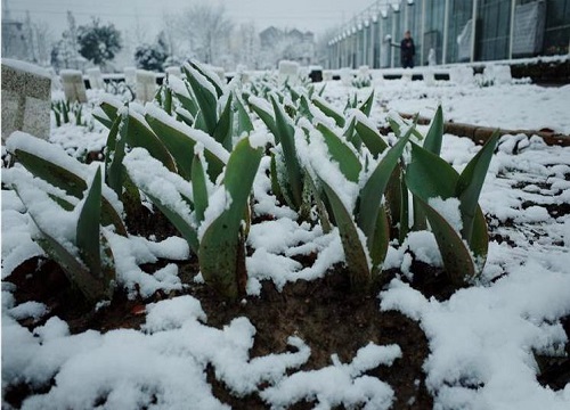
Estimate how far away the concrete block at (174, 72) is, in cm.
956.2
